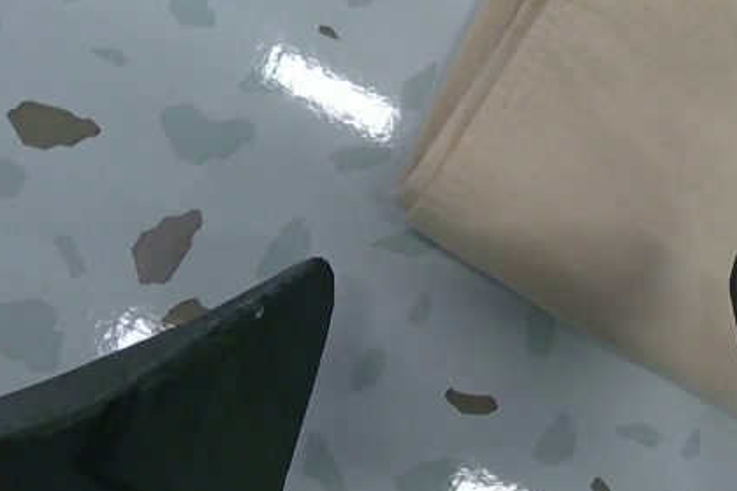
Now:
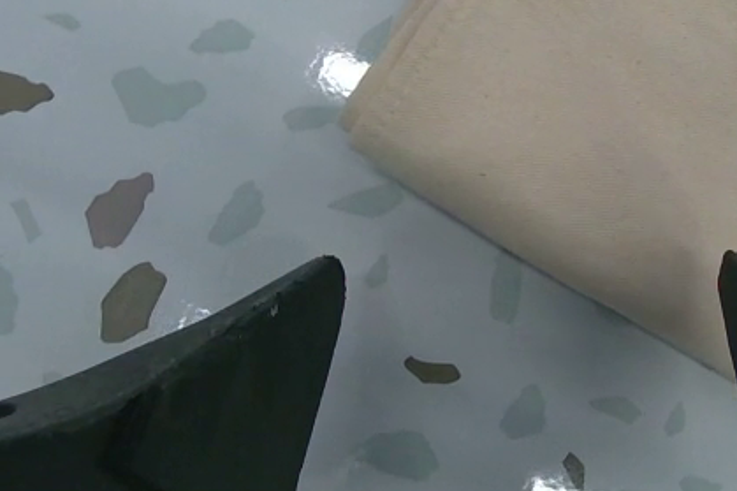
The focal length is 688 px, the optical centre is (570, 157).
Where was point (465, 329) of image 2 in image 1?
[502, 363]
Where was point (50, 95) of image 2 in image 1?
[96, 131]
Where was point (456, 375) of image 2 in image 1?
[494, 406]
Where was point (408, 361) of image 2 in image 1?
[449, 393]
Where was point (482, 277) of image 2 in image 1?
[519, 313]
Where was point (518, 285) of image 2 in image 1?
[552, 321]
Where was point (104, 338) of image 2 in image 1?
hidden
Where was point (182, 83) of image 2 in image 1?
[230, 121]
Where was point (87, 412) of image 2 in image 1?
on the gripper
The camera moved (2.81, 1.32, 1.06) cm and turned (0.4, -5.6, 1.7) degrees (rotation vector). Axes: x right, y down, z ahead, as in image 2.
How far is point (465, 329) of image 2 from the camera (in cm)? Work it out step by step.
Same point in image 1: (502, 363)
Lens distortion: small
With the camera's turn undone = (502, 363) rotated by (-0.4, 5.6, -1.7) degrees = (576, 368)
Parallax in x = 576 - 465 = 111 px
Pixels from centre = 576 - 570 = 6 px
Depth = (focal length * move right - pixels from centre * move ahead) / parallax = (688 * 2.81 - 6 * 1.06) / 111 = (1933.28 - 6.36) / 111 = 1926.92 / 111 = 17.4 cm
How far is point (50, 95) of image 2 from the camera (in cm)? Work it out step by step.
Same point in image 1: (96, 131)
Lens distortion: too large to triangulate
Estimated depth ≈ 16.8 cm
